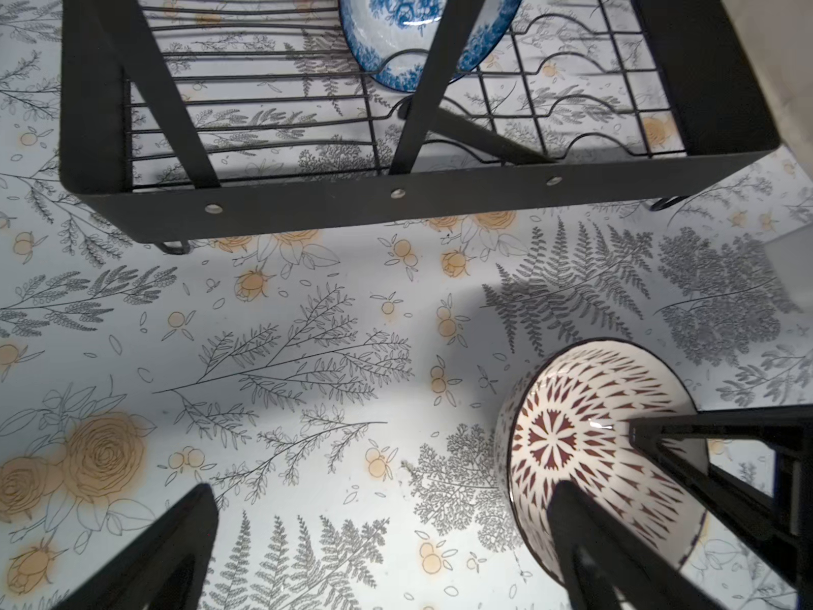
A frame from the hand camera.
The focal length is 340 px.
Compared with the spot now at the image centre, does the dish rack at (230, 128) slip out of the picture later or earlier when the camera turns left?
later
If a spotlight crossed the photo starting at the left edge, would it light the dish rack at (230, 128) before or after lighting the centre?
before
